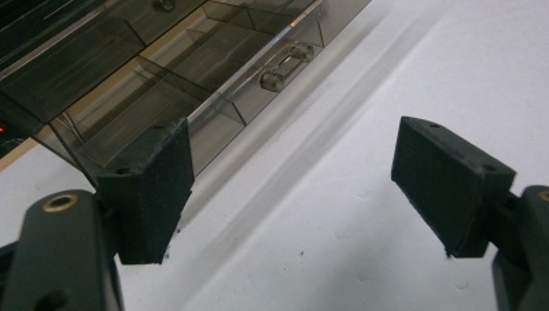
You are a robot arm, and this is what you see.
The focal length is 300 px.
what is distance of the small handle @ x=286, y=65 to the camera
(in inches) 6.3
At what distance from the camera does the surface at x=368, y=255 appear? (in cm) 13.0
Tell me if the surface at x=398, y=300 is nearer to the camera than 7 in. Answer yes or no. yes
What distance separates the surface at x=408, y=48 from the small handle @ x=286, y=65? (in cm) 9.9
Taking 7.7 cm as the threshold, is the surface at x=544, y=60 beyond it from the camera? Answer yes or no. yes
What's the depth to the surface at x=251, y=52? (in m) 0.233
